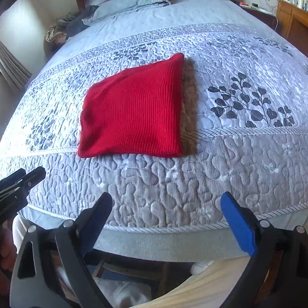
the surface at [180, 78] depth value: 27 cm
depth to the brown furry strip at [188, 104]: 28 cm
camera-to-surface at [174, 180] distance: 23 cm
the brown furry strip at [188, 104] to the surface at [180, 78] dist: 6 cm
